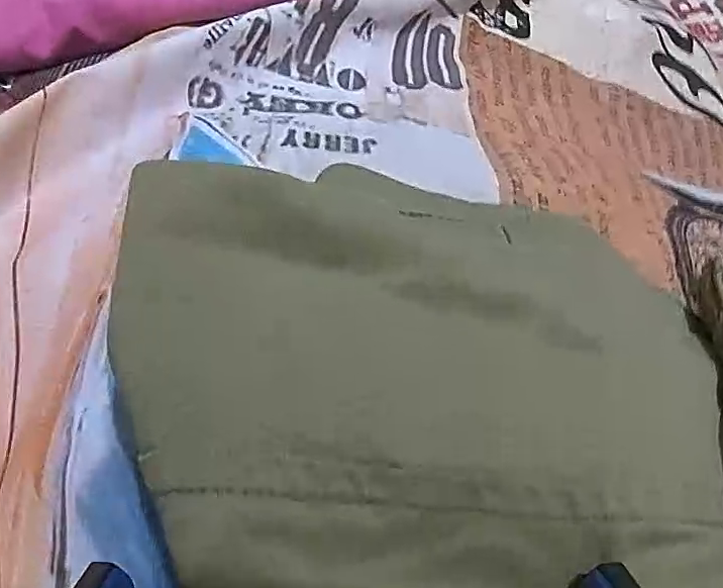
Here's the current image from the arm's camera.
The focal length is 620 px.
Prompt: Any idea how far the newspaper-print sheet seen at (567, 137) is from point (407, 308) in inches?
Response: 6.9 inches

Prompt: How far away does the newspaper-print sheet seen at (567, 137) sit from the point where this was shot in inches?
Response: 10.7 inches

Prompt: Checking: how far is point (36, 298) from my camera right now in inches?
Response: 6.3 inches

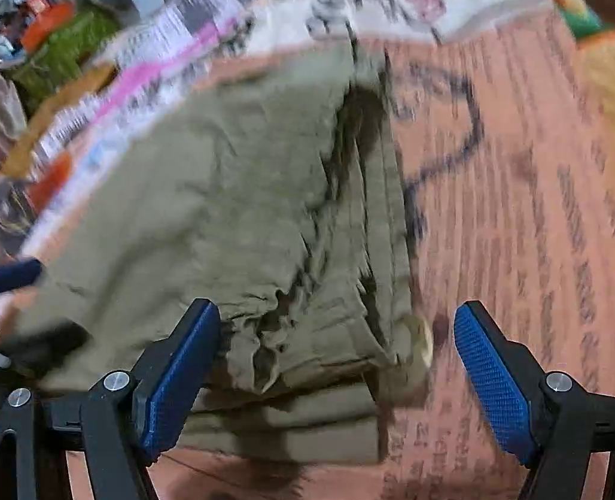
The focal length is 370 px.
Prompt: Any idea how far the pants seen at (250, 224) is from the green bag seen at (59, 39) in inches?
Response: 67.1 inches

Prompt: How far away does the green bag seen at (59, 39) sit from the point where this was shot in inches?
Response: 45.0 inches

Prompt: Checking: how far is the pants seen at (250, 224) from my camera right now in inches?
Response: 5.8 inches

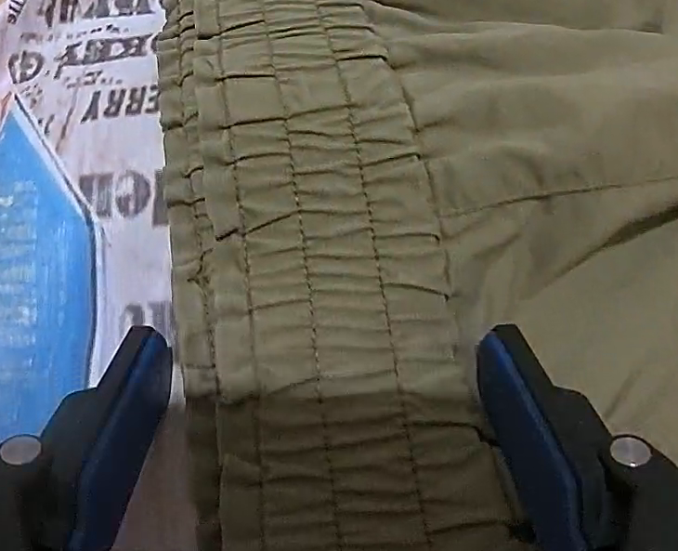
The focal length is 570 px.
Prompt: Any idea how far point (389, 312) is from point (26, 360) in inches?
Response: 3.3 inches

Prompt: How far away does point (80, 414) sit from the point where this was shot in inches?
Response: 3.4 inches

Prompt: Checking: how far is point (26, 360) from my camera right now in inches?
Response: 4.7 inches

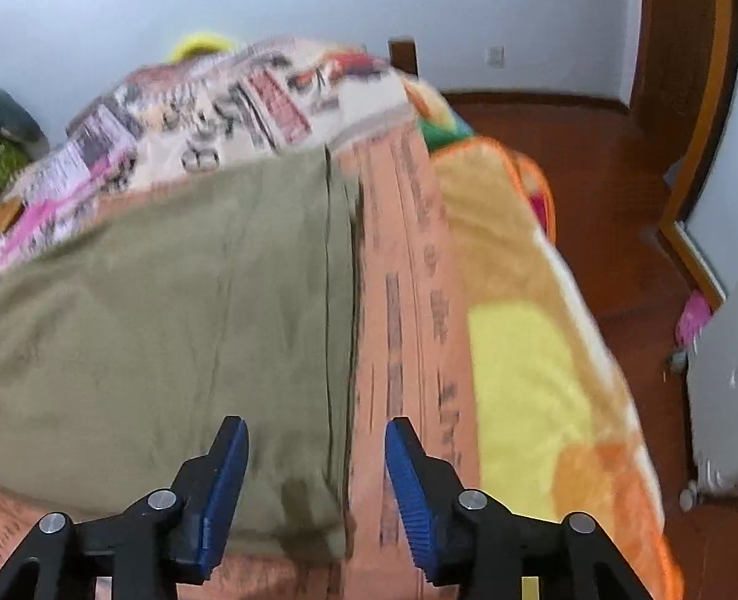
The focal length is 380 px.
Prompt: Any idea how far point (271, 502) is from the wooden floor seen at (600, 188) in inches?
Response: 59.3 inches

Prompt: How far away does point (245, 24) sit from the point where this was shot in inches?
Response: 45.9 inches

Prompt: Checking: how far is the wooden floor seen at (600, 188) from my camera right now in inches?
Response: 47.5 inches

